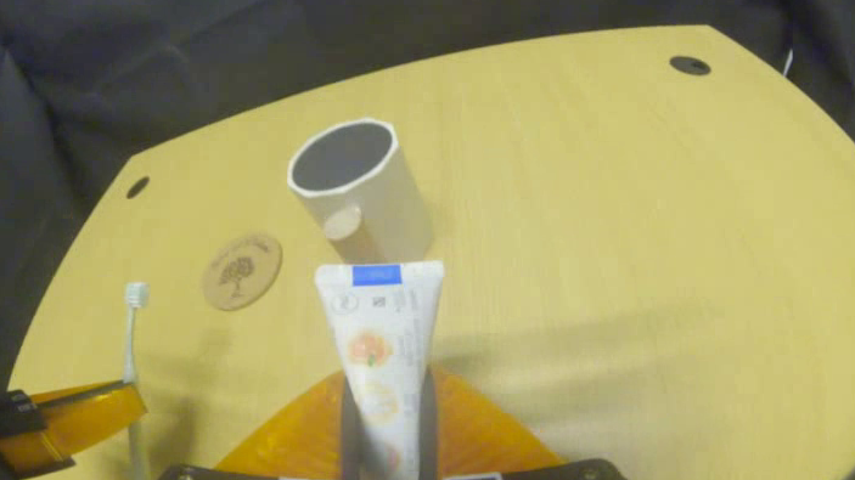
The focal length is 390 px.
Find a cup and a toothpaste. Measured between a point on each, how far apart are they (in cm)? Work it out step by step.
Cup: at (361, 191), depth ≈ 22.1 cm
Toothpaste: at (381, 355), depth ≈ 12.2 cm
Difference in the image plane ≈ 7.0 cm
Depth difference = 22.1 - 12.2 = 9.9 cm
Distance = √(difference in the image plane² + depth difference²) = √(7.0² + 9.9²) = 12.1 cm
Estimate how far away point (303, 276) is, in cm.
30.9
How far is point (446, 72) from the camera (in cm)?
47.3
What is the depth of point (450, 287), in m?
0.26
